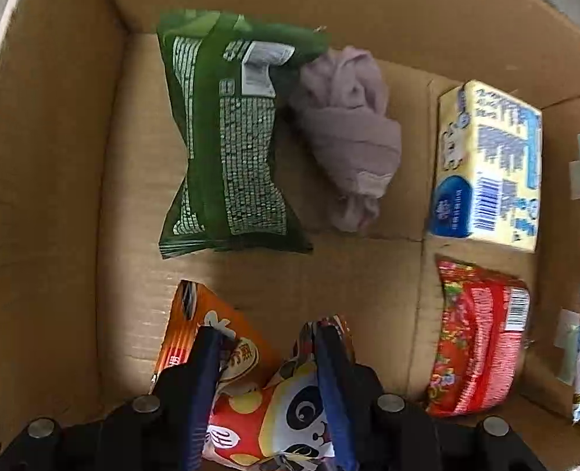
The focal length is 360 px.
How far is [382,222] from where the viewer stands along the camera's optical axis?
213 millimetres

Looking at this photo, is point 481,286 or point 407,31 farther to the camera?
point 481,286

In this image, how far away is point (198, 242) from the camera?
175mm

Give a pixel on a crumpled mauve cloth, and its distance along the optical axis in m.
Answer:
[350, 125], 0.167 m

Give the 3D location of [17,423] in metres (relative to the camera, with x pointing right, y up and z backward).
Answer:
(-0.102, -0.071, -0.091)

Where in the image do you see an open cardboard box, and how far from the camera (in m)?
(41,171), 0.117 m

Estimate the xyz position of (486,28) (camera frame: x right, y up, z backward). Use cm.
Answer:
(11.1, 11.4, -15.2)

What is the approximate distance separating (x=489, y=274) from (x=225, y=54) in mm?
207

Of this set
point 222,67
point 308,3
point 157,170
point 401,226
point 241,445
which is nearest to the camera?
point 241,445

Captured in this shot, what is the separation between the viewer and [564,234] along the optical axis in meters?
0.214

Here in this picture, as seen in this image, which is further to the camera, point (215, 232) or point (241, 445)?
point (215, 232)

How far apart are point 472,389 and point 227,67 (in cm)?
22.2

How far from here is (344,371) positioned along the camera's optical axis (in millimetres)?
88

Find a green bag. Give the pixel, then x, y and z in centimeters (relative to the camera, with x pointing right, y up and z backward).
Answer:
(227, 136), at (-2.5, 4.0, -13.9)

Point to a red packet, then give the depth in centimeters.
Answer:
(477,341), 18.8 centimeters

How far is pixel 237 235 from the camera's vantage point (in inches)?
6.67

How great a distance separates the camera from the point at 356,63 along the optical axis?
17.3 cm

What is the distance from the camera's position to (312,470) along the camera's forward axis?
0.097m

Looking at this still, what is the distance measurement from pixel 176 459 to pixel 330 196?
16.5 cm

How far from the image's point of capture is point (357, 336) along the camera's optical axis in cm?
21.3

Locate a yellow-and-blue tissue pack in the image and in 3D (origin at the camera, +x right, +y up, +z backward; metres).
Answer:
(488, 160), at (0.110, 0.041, -0.172)

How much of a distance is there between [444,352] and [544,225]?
135mm
